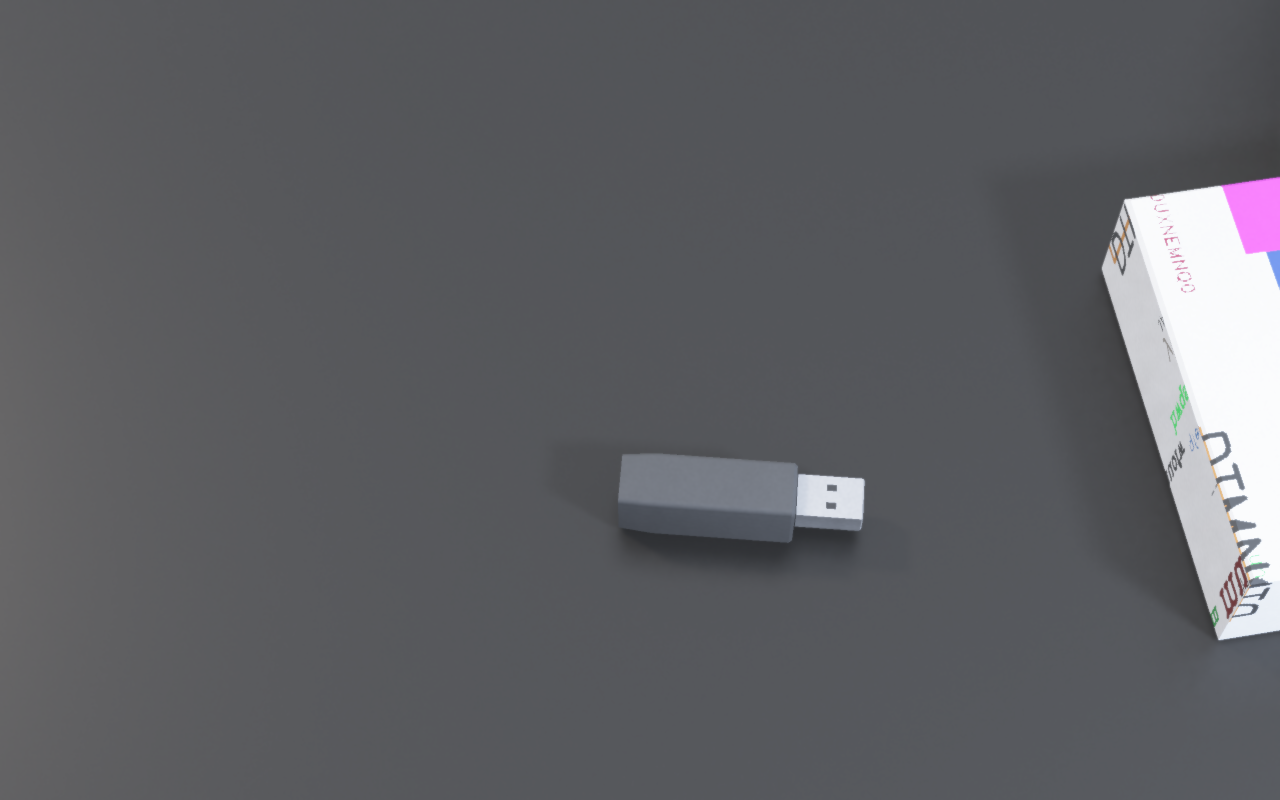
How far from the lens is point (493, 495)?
413mm

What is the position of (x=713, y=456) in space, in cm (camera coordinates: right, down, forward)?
(1.3, 1.0, 41.6)

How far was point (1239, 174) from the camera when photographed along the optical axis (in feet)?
1.463

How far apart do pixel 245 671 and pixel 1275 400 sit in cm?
18.5

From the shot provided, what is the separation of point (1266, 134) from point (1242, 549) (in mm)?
108

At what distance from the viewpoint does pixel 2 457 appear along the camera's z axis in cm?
41.7

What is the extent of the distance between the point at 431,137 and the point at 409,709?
12.0cm

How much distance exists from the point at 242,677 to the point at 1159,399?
171mm

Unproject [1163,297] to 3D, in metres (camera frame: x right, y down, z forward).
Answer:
(0.093, -0.018, 0.403)

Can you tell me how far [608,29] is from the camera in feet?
1.520

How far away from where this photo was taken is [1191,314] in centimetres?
40.1

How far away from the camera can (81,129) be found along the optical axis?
452 millimetres

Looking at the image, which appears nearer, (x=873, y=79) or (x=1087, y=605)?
(x=1087, y=605)

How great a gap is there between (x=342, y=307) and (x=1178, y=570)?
0.162 meters

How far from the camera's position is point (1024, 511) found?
411mm

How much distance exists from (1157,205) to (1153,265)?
13mm

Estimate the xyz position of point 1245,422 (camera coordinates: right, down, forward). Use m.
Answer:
(0.104, 0.004, 0.391)

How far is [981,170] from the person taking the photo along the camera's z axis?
44.6 centimetres

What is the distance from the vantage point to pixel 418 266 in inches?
17.17
